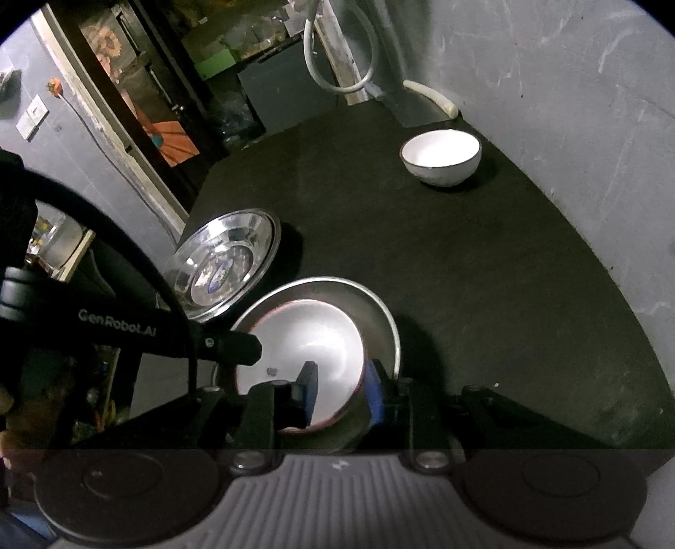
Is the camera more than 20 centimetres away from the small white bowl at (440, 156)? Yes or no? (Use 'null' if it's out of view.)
yes

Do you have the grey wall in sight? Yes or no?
yes

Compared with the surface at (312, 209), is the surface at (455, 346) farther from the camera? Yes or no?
no

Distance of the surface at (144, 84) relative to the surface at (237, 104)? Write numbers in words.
sixty-two centimetres

